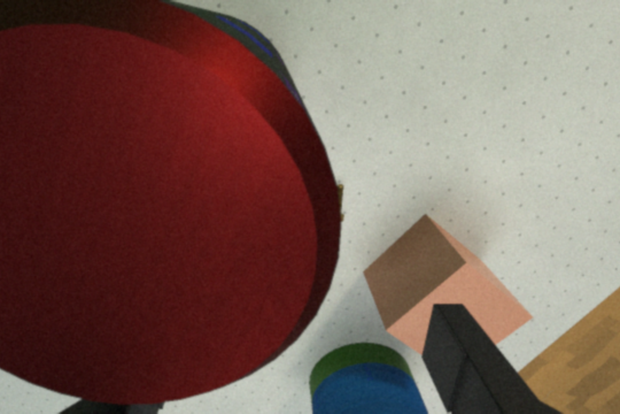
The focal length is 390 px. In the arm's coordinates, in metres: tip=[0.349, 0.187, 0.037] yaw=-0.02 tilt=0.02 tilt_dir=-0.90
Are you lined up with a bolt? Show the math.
Bolt: pixel (341, 199)
Going straight down, the gripper lands at: (288, 216)
Error right in the image: about 0.024 m
Error up in the image: about 0.010 m
Image right, in the arm's axes = (cos(yaw), sin(yaw)) = (cos(-0.02), sin(-0.02)) = (1.000, -0.020)
Image up, in the arm's axes = (-sin(yaw), cos(yaw)) = (0.020, 1.000)
Move = error right * image right + error up * image up = 0.024 * (1.000, -0.020) + 0.010 * (0.020, 1.000) = (0.024, 0.010) m
Target = tip + move = (0.349, 0.187) + (0.024, 0.010) = (0.373, 0.197) m
Length of the move = sqrt(0.024^2 + 0.010^2) = 0.026 m
Lined up (within 0.02 m)? 0.026 >= 0.02, so no
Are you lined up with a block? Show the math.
Block: pixel (438, 278)
Going straight down, the gripper lands at: (288, 216)
Error right in the image: about 0.057 m
Error up in the image: about -0.008 m
Image right, in the arm's axes = (cos(yaw), sin(yaw)) = (cos(-0.02), sin(-0.02)) = (1.000, -0.020)
Image up, in the arm's axes = (-sin(yaw), cos(yaw)) = (0.020, 1.000)
Move = error right * image right + error up * image up = 0.057 * (1.000, -0.020) + (-0.008) * (0.020, 1.000) = (0.057, -0.009) m
Target = tip + move = (0.349, 0.187) + (0.057, -0.009) = (0.406, 0.178) m
Length of the move = sqrt(0.057^2 + (-0.009)^2) = 0.058 m
Lined up (within 0.02 m)? 0.058 >= 0.02, so no
